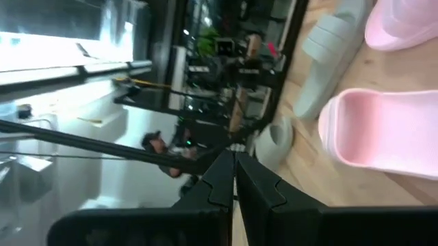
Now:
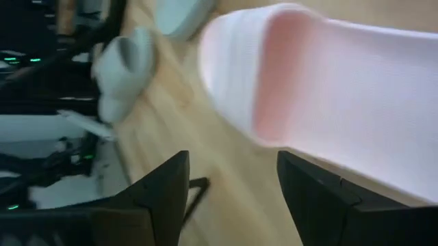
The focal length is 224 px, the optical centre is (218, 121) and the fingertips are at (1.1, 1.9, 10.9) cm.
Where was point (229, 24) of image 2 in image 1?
[329, 104]
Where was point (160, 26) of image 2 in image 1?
[296, 113]
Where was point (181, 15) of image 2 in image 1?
[309, 102]
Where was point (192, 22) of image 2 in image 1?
[317, 106]
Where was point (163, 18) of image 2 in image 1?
[298, 107]
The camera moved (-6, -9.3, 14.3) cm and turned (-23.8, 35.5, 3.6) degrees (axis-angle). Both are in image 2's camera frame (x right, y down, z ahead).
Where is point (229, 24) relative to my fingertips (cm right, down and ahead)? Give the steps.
In image 1: (329, 104)
Lens distortion: small
With the camera's turn undone = (329, 104) rotated by (23.8, -35.5, -3.6) degrees = (180, 2)
Shift in x = 180 - 229 = -49 px
Pixels from centre = 180 - 218 = -38 px
Depth = (focal length · move right - pixels from centre · move ahead) / shift = (224 · (-6) - (-38) · 14.3) / (-49) = (-1344 - (-543.4)) / (-49) = -800.6 / (-49) = 16.3 cm
Right of the camera = (x - centre x) · depth / focal length = (229 - 218) · 16.3 / 224 = 0.8 cm
Down from the camera = (y - centre y) · depth / focal length = (24 - 121) · 16.3 / 224 = -7.1 cm
Offset = (right, down, depth) - fingertips = (0.8, -7.1, 16.3) - (1.1, 1.9, 10.9) = (-0.3, -9.0, 5.4) cm
Would closing now pinch that exact spot? no
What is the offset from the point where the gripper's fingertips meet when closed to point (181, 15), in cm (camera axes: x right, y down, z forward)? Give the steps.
In image 1: (309, 102)
Lens distortion: small, but the parallax is too slight for a reliable depth
Depth by eye ≈ 26.8 cm
Right of the camera = (x - centre x) · depth / focal length = (181 - 218) · 26.8 / 224 = -4.4 cm
Down from the camera = (y - centre y) · depth / focal length = (15 - 121) · 26.8 / 224 = -12.7 cm
Offset = (right, down, depth) - fingertips = (-4.4, -12.7, 26.8) - (1.1, 1.9, 10.9) = (-5.5, -14.6, 15.9) cm
Would closing now pinch that exact spot? no
